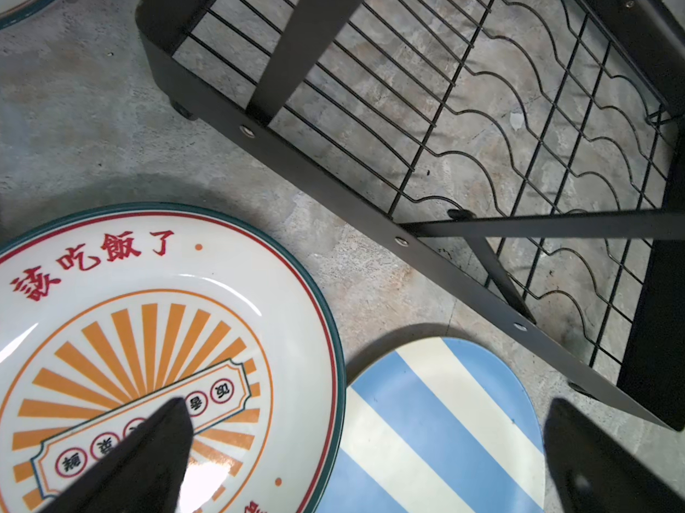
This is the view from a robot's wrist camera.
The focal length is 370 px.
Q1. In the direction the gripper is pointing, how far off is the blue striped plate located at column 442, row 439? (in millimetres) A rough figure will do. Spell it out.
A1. One hundred two millimetres

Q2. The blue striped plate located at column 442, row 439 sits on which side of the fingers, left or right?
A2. Right

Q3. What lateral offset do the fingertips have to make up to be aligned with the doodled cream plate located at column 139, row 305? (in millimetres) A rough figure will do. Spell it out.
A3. Left by one hundred eighteen millimetres

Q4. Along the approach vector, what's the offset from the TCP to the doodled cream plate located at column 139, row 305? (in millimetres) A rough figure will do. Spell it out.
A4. Ninety-two millimetres

